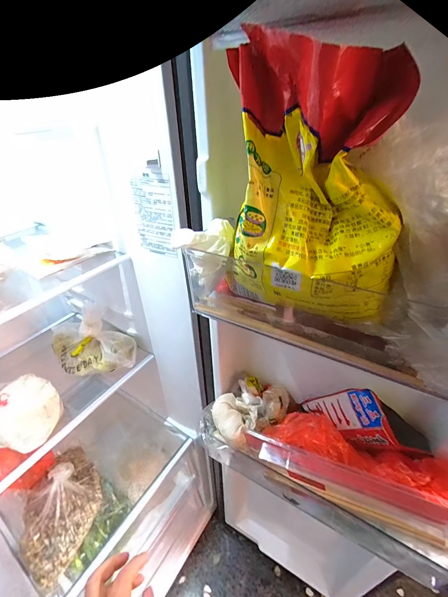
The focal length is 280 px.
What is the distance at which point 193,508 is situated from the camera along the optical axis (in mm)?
1071

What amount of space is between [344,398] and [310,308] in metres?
0.243

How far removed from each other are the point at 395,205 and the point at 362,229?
1.11 inches

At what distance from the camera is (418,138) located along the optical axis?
0.193 meters

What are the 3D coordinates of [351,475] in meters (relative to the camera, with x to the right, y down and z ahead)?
(0.185, 0.257, 0.406)

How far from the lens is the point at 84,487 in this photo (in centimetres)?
67.4

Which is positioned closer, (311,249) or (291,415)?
(311,249)

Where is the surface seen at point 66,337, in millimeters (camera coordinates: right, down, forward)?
(-385, 95, 685)

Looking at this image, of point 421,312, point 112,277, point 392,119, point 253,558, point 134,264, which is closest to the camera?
point 392,119

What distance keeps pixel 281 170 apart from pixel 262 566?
131.3 cm

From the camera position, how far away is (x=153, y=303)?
604 mm

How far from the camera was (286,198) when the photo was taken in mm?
238

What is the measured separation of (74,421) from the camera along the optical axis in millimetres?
600

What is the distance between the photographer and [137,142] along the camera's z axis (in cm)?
40.3

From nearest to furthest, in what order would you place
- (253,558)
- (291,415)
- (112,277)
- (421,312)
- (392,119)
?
(392,119) → (421,312) → (291,415) → (112,277) → (253,558)

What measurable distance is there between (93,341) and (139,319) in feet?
0.423

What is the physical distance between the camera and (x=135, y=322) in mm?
683

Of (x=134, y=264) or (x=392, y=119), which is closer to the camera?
(x=392, y=119)

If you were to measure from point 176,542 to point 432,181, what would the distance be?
4.282 feet

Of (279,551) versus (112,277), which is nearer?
(112,277)

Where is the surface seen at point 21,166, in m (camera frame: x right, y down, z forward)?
(-0.457, -0.297, 0.630)

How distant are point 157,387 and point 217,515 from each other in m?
0.656

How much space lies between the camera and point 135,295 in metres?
0.622
